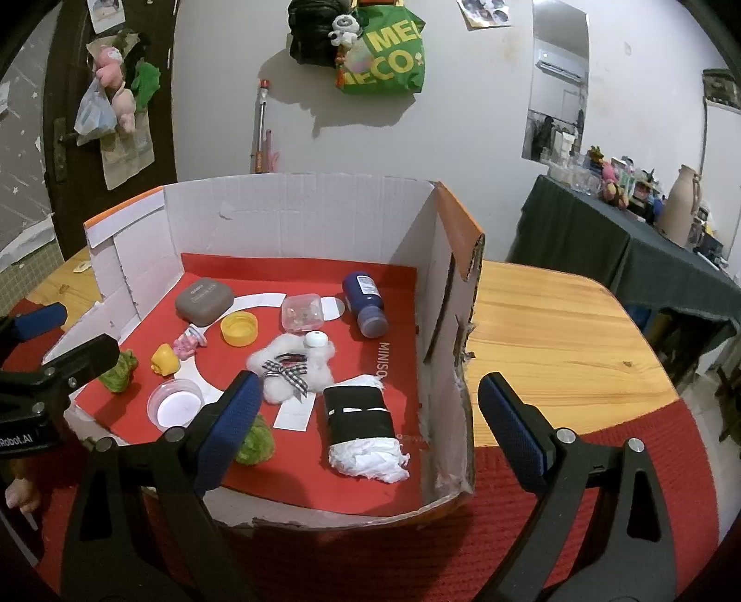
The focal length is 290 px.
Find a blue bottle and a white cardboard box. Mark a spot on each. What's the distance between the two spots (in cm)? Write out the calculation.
Blue bottle: at (365, 304), depth ≈ 21.9 cm
White cardboard box: at (296, 208), depth ≈ 24.4 cm
Difference across the image ≈ 10.5 cm
Depth difference = 24.4 - 21.9 = 2.5 cm
Straight-line distance = √(difference across the image² + depth difference²) = √(10.5² + 2.5²) = 10.8 cm
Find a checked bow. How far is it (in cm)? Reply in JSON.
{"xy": [291, 364], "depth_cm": 17.6}
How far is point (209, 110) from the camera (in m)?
1.054
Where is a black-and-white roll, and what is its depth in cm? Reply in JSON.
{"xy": [364, 428], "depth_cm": 12.9}
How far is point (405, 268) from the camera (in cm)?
25.9
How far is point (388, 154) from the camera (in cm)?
111.2
